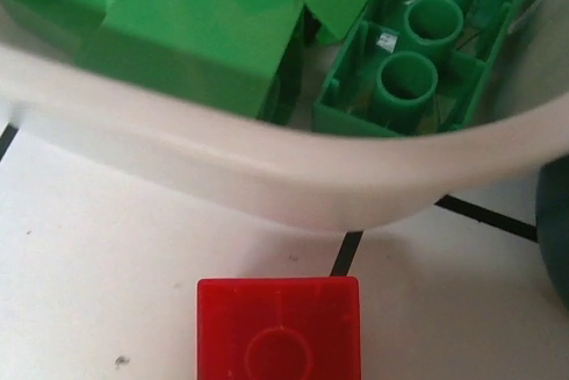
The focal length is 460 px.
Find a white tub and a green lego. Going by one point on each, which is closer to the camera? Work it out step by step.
White tub: pixel (545, 126), depth ≈ 5.1 cm
Green lego: pixel (447, 42), depth ≈ 10.0 cm
Depths: 5.1 < 10.0
Answer: white tub
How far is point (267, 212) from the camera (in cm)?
10.6
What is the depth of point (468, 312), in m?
0.111
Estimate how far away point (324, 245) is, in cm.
11.6
